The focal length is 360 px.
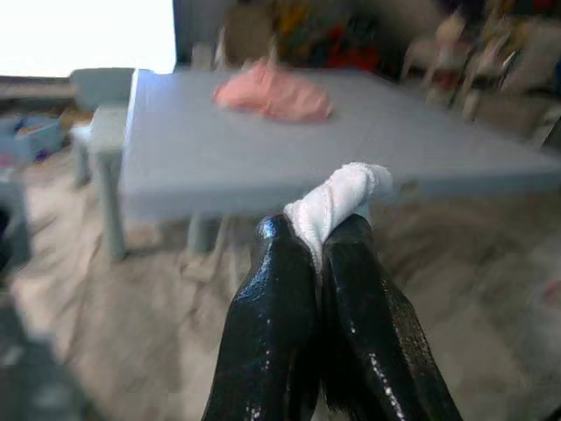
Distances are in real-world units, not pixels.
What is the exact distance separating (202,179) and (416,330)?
375mm

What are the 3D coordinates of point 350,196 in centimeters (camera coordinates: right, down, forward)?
(1.6, -0.3, 8.6)

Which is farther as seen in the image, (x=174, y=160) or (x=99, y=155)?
(x=99, y=155)

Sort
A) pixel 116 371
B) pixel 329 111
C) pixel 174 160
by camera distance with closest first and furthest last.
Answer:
pixel 174 160 < pixel 329 111 < pixel 116 371

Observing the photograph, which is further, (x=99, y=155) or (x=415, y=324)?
(x=99, y=155)

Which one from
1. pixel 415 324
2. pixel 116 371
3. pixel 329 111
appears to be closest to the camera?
pixel 415 324

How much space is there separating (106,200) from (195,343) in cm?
59.6

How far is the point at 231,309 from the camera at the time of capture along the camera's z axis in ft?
0.215

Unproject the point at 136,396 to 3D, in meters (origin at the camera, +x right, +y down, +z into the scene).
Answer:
(-0.395, 0.499, 0.944)

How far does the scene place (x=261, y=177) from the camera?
435 millimetres

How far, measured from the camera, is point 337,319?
61 mm

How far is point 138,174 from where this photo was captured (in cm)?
40.9

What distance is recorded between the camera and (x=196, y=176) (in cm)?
41.8

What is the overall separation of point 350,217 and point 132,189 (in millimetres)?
361

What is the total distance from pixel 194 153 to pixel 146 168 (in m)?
0.075

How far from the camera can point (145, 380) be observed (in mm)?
984

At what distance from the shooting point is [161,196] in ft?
1.323

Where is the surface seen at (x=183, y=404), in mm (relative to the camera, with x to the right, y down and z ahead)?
(-266, 517, 939)

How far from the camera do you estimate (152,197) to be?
402 mm

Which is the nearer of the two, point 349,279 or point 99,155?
point 349,279

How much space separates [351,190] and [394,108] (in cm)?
82.3

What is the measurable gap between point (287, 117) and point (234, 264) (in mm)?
459

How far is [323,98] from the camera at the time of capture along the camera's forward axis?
70.4 cm
